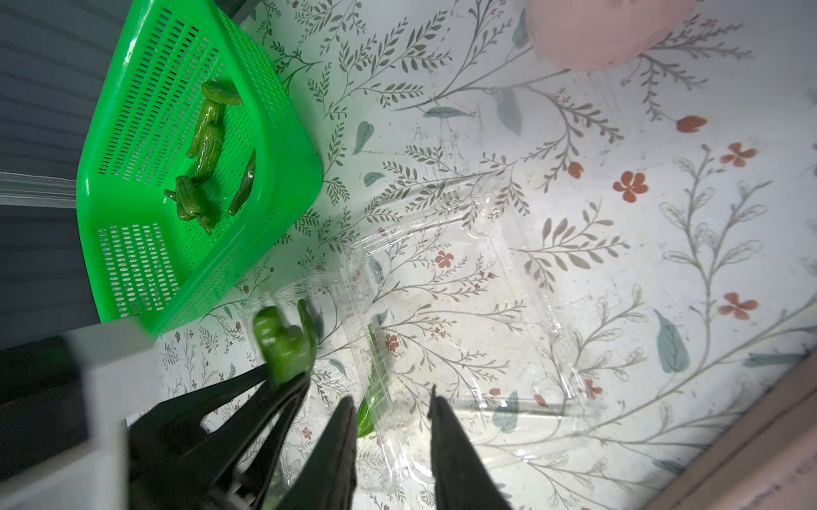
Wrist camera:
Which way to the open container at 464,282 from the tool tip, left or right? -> right
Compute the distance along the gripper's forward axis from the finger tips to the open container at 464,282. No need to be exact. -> around 13 centimeters
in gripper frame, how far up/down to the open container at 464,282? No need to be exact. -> 4 centimeters down
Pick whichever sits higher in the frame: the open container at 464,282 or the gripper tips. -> the open container at 464,282
